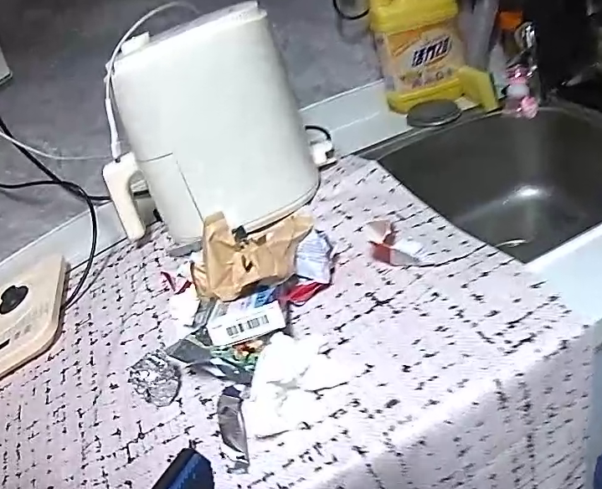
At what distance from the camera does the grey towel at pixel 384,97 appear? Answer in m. I don't see the grey towel anywhere in the frame.
